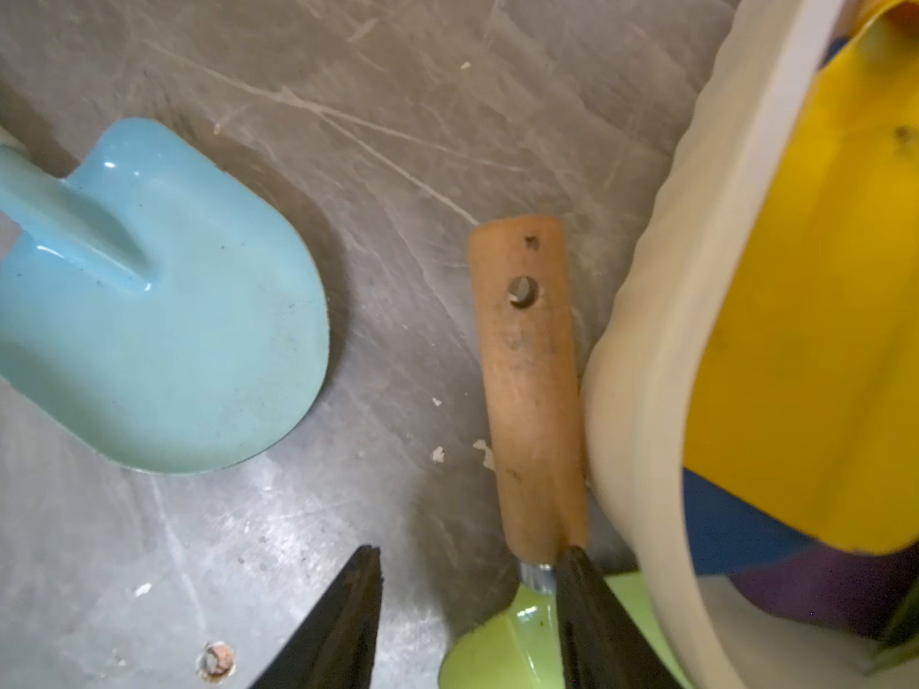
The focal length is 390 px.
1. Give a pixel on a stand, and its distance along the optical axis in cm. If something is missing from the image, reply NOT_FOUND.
NOT_FOUND
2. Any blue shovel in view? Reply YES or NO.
YES
